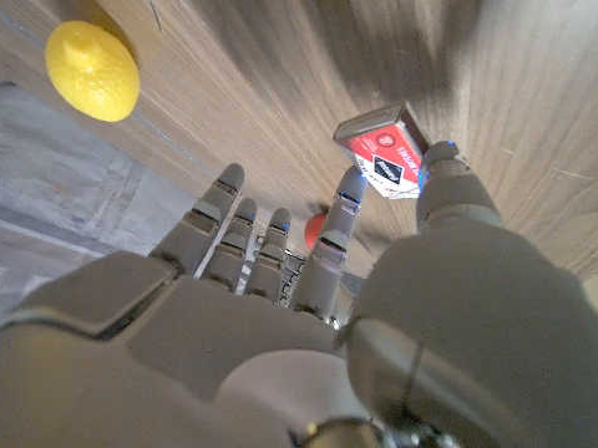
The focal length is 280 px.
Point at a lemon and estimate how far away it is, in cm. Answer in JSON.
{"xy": [92, 71], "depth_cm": 19.0}
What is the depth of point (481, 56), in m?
0.119
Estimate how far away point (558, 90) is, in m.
0.119
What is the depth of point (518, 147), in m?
0.156
